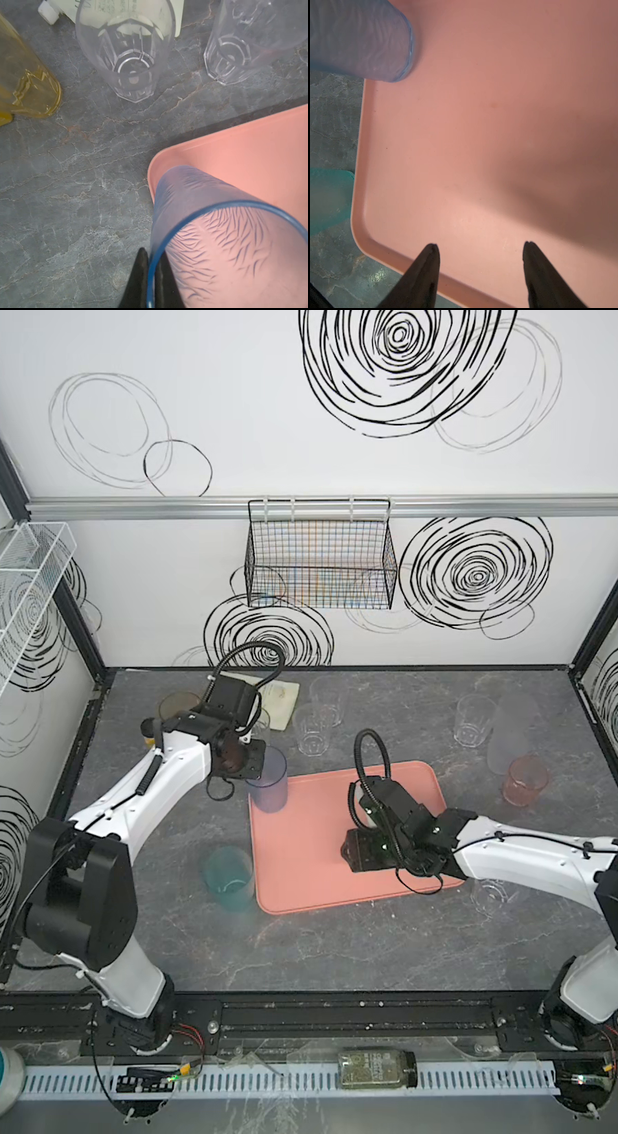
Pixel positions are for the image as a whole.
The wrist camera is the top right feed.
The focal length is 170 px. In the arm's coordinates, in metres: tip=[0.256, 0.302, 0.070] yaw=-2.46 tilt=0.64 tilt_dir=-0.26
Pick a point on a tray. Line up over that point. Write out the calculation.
Tray: pixel (506, 133)
Spot straight below the gripper: (505, 218)
Gap right in the image ≈ 0.001 m
Gap up in the image ≈ 0.068 m
Image right, in the arm's axes = (cos(yaw), sin(yaw)) = (cos(-2.46), sin(-2.46)) = (-0.777, -0.630)
Image up, in the arm's axes = (-sin(yaw), cos(yaw)) = (0.630, -0.777)
Move = gap right × image right + gap up × image up = 0.001 × (-0.777, -0.630) + 0.068 × (0.630, -0.777) = (0.042, -0.053) m
New position = tip + move = (0.256, 0.302) + (0.042, -0.053) = (0.298, 0.249) m
Length of the move = √(0.042² + (-0.053)²) = 0.068 m
Lined up already (within 0.02 m)? 0.068 ≥ 0.02, so no
